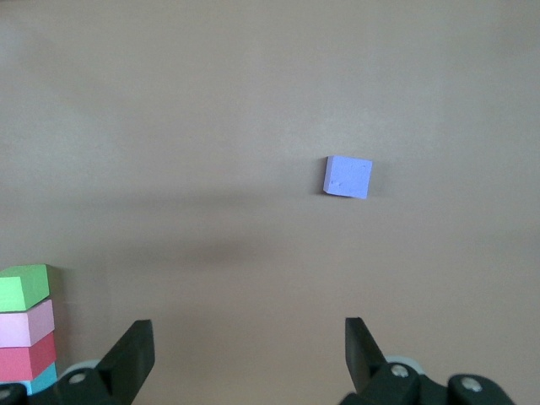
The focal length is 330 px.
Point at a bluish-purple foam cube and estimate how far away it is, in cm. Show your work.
Position in the image: (348, 173)
Edge pixels: (326, 173), (368, 179)
Apparent size = √((368 - 326)² + (179 - 173)²) = 42 px
Actual size ≈ 6.5 cm
Distance = focal length · actual size / apparent size = 330 · 6.5 / 42 = 51.1 cm
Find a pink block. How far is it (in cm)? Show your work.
Position in the image: (23, 329)
Edge pixels: (22, 312), (32, 345)
Apparent size = √((32 - 22)² + (345 - 312)²) = 34 px
Actual size ≈ 5.6 cm
Distance = focal length · actual size / apparent size = 330 · 5.6 / 34 = 54.4 cm
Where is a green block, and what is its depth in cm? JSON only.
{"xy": [23, 283], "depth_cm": 52.3}
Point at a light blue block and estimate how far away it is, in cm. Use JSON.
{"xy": [45, 379], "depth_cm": 56.7}
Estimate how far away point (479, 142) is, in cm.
54.4
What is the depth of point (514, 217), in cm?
55.8
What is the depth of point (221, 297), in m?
0.589
